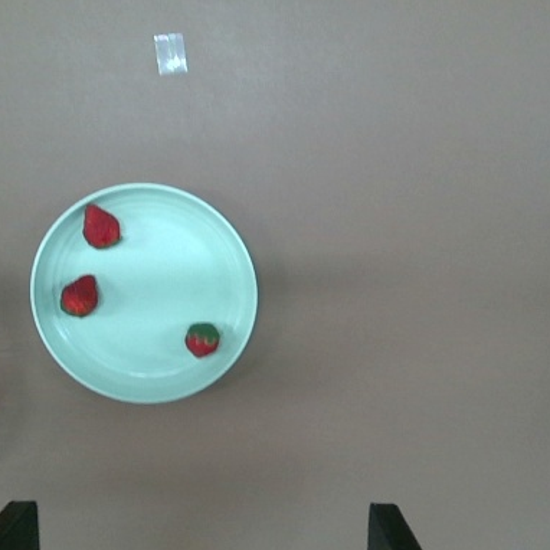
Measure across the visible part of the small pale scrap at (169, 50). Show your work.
Actual span ≈ 3.2 cm
Edges: (167, 34), (173, 74)
Apparent span = √((173 - 167)² + (74 - 34)²) = 40 px
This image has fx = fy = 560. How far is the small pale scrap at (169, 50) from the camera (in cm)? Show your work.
Distance = focal length · actual span / apparent span = 560 · 3.2 / 40 = 44.8 cm
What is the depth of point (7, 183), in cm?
48.3
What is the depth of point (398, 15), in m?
0.466
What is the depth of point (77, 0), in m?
0.451
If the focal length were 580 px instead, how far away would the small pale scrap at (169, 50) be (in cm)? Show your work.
Distance = focal length · actual span / apparent span = 580 · 3.2 / 40 = 46.4 cm
